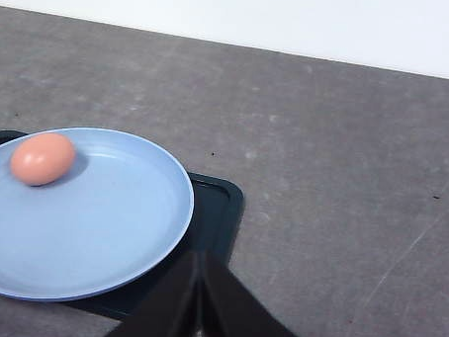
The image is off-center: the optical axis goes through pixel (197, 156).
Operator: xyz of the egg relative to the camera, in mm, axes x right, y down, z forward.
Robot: [-133, 1, 385]
